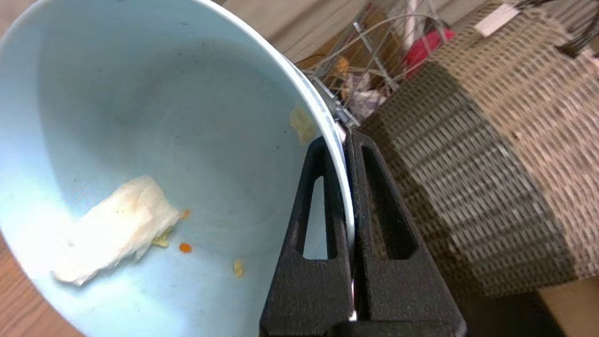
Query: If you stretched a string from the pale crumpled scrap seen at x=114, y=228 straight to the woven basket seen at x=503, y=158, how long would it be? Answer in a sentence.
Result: Taking depth into account, the pale crumpled scrap seen at x=114, y=228 and the woven basket seen at x=503, y=158 are 446 mm apart.
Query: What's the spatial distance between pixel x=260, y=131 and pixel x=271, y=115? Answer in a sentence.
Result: Between pixel x=260, y=131 and pixel x=271, y=115, the distance is 10 mm.
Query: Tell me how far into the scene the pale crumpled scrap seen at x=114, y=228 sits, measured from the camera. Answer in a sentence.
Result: The estimated depth of the pale crumpled scrap seen at x=114, y=228 from the camera is 140 mm.
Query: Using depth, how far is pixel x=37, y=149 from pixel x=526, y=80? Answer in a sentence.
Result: Taking depth into account, pixel x=37, y=149 and pixel x=526, y=80 are 498 mm apart.
